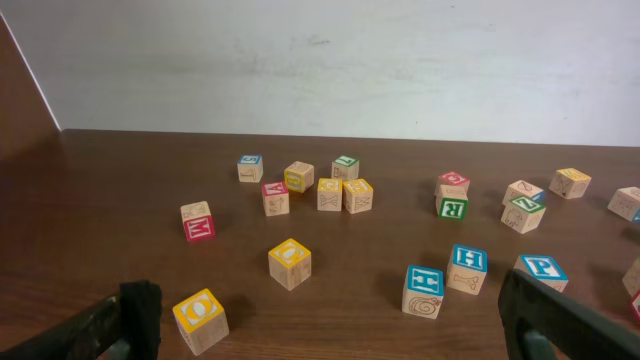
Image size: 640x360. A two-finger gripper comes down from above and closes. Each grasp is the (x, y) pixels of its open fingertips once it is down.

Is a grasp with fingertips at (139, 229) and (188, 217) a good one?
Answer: No

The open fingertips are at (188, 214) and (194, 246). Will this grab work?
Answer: Yes

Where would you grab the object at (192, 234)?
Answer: [[175, 233], [221, 221]]

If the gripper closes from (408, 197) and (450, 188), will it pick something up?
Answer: No

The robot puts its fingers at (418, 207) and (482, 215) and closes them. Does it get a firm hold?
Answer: Yes

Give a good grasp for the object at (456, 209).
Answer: [[427, 205], [470, 209]]

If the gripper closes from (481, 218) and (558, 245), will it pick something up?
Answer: No

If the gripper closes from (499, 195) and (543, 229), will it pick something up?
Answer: Yes

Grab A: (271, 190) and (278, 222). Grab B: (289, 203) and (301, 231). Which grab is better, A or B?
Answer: A

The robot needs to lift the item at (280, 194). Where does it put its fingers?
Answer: [[255, 207], [296, 202]]

